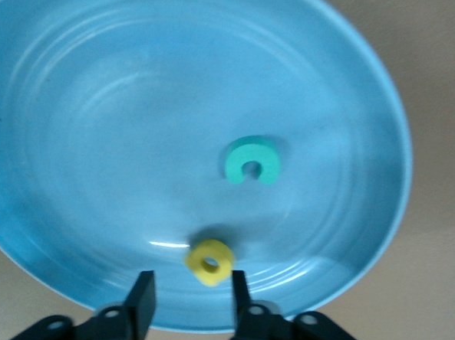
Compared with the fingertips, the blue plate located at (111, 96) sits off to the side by 32 millimetres left.
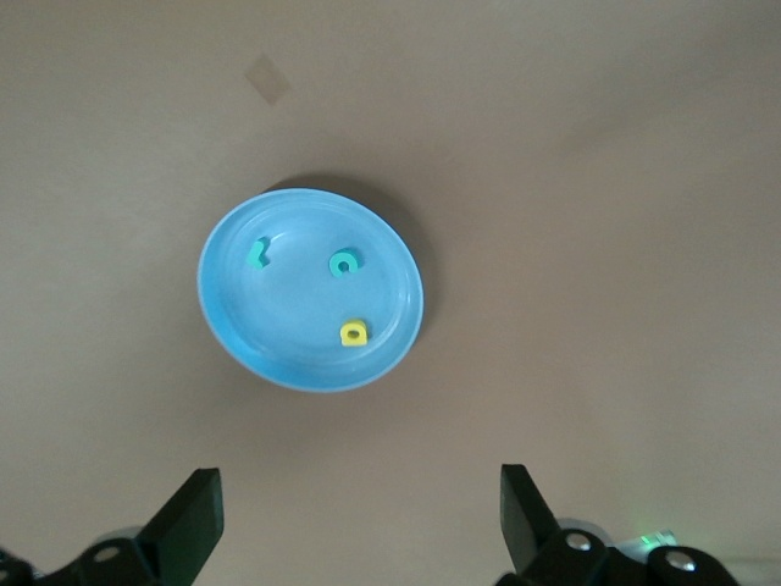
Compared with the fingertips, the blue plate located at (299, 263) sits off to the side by 74 millimetres left.
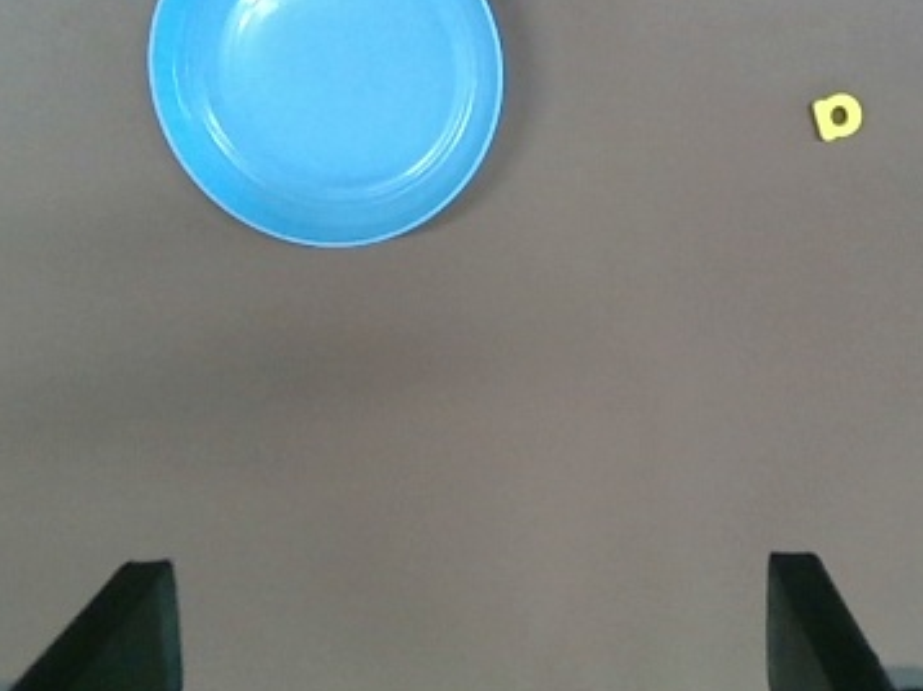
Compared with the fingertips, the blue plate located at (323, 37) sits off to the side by 114 millimetres left.
